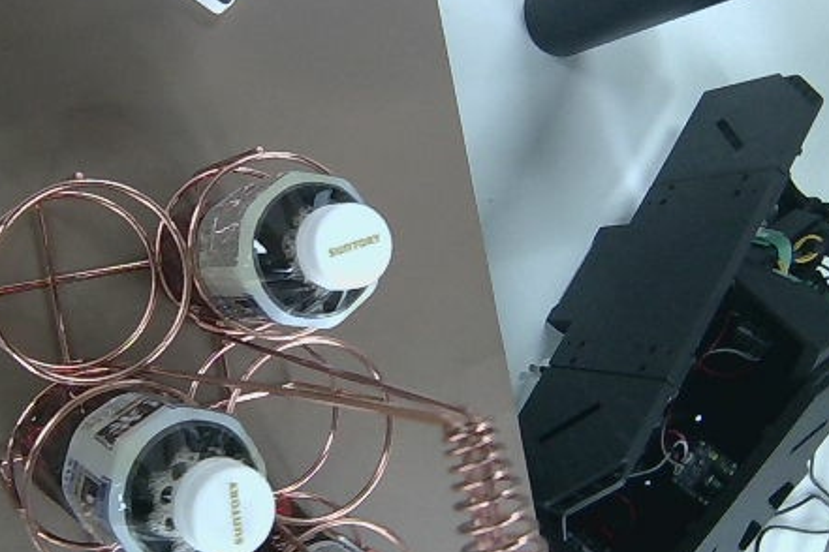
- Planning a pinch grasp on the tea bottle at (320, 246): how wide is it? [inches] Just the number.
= 2.7
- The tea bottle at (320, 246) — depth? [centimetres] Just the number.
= 36.0
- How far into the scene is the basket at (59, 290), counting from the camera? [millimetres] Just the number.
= 471
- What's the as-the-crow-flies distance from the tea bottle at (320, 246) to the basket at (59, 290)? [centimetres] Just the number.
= 17.7
